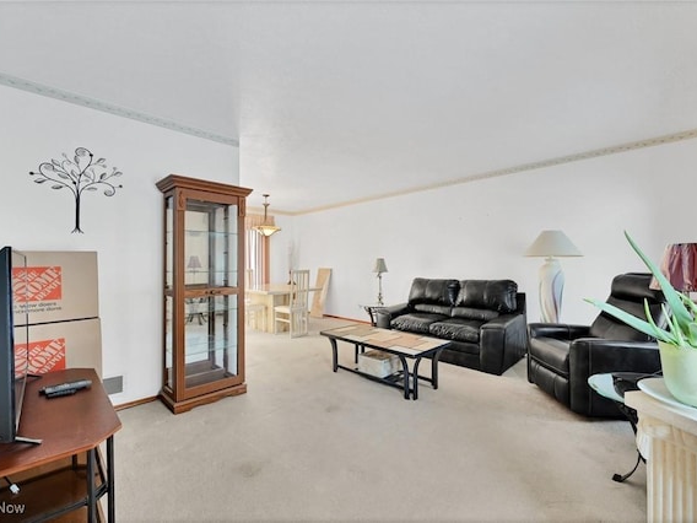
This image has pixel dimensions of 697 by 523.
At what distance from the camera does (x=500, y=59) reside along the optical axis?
81.4 inches

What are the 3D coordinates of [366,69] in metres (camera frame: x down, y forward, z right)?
(-1.27, 2.17, 0.12)

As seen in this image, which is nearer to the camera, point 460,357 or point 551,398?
point 551,398

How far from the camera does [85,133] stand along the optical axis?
102 inches

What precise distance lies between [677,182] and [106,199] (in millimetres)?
5357

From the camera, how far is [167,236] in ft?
9.59

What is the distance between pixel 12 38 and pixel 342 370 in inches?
143

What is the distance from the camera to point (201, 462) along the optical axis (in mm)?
2053

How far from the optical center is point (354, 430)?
2.42m

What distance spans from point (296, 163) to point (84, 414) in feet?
11.4

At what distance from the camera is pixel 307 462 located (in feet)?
6.70

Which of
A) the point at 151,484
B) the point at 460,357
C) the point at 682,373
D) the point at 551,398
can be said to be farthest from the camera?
the point at 460,357

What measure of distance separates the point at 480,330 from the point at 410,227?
8.34ft

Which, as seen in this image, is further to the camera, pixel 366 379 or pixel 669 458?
pixel 366 379

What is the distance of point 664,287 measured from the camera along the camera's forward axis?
1.00 m

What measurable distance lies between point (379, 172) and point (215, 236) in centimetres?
252

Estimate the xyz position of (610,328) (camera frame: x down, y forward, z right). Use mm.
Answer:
(617, 3013, 2418)

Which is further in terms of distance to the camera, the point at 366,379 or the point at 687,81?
the point at 366,379

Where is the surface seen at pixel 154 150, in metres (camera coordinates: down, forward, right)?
(-0.98, 2.92, -1.72)

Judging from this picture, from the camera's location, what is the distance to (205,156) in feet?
10.6

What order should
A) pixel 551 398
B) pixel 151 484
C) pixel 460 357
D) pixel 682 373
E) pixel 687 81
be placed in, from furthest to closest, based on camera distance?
1. pixel 460 357
2. pixel 551 398
3. pixel 687 81
4. pixel 151 484
5. pixel 682 373

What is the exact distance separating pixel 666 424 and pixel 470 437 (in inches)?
61.3

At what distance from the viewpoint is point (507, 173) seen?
4569 mm
